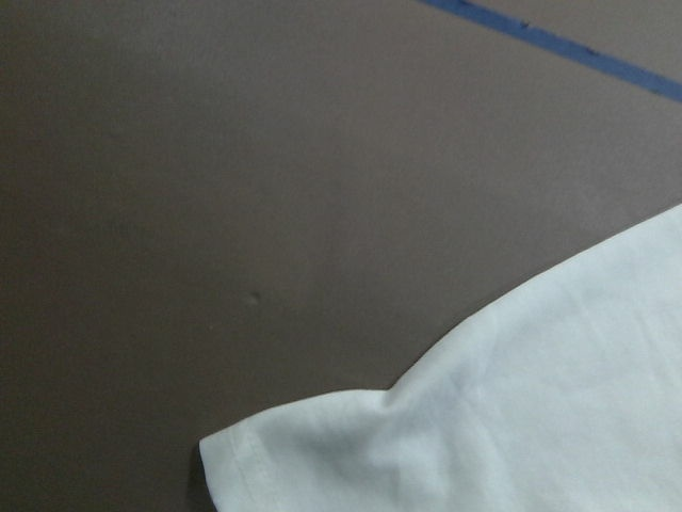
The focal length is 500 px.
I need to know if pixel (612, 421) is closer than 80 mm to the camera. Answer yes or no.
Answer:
no
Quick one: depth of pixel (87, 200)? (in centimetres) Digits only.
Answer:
19.6
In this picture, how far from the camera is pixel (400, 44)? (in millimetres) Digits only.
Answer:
220
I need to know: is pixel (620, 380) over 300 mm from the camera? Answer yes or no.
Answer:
no
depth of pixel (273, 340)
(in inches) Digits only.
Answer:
7.4
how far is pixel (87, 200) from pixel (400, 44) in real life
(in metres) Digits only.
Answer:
0.148
